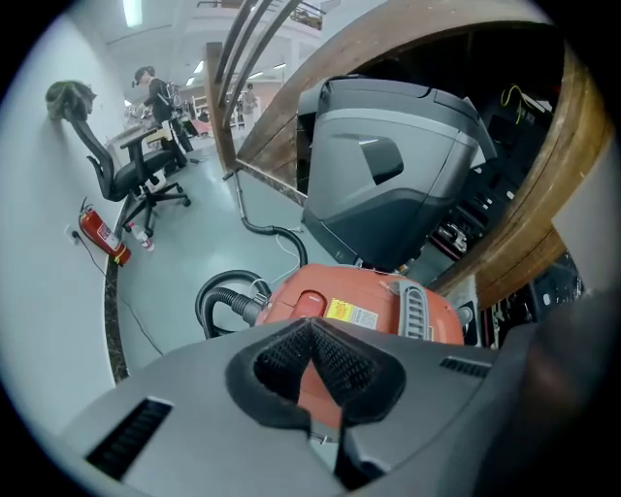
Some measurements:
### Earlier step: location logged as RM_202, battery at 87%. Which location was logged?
RM_202

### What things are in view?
Office chair, fire extinguisher, vacuum cleaner, hose, large grey machine, wooden beams, people

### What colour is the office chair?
The office chair is black.

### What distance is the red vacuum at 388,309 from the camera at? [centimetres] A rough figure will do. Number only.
15

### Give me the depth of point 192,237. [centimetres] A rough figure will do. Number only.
79

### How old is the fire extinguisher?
I can't tell its age from the photo.

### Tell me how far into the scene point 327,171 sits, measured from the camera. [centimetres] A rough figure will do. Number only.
50

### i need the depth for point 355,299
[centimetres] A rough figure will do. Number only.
17

